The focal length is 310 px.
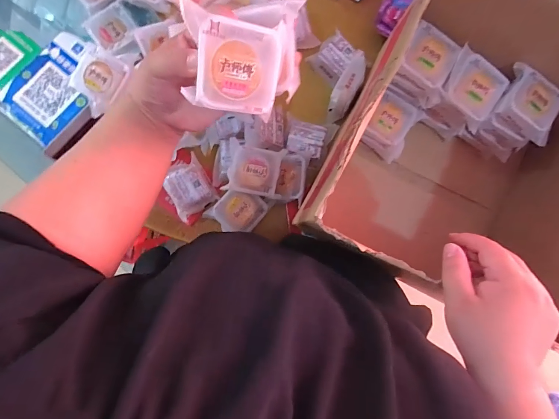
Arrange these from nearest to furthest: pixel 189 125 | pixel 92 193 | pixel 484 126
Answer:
pixel 92 193, pixel 189 125, pixel 484 126

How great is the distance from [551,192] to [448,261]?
271 mm

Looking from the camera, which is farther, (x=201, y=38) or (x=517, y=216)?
(x=517, y=216)

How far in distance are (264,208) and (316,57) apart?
26.5cm

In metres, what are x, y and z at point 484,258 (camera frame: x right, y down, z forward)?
(0.190, 0.045, 0.288)

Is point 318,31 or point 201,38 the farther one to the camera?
point 318,31

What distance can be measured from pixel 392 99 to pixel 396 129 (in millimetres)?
46

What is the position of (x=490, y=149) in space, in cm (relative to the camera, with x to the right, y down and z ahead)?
(34.3, -9.7, 50.6)

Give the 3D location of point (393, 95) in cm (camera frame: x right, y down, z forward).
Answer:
(17.3, -17.2, 47.1)

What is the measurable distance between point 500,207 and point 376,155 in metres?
0.21

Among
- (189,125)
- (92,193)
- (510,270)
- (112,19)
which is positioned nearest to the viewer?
(510,270)

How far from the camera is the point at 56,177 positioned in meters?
0.28

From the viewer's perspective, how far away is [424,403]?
19.0cm

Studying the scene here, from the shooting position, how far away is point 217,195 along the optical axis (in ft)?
1.63

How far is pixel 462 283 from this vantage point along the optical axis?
0.905 ft

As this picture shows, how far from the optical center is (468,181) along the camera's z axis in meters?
0.54

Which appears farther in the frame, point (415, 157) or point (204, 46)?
point (415, 157)

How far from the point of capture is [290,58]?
0.896 ft

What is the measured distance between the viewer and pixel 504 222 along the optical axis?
0.49m

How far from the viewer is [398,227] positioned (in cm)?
51.5

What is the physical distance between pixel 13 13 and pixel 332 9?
0.82 meters

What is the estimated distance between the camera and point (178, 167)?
47.7 centimetres

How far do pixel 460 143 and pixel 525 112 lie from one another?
0.11 m
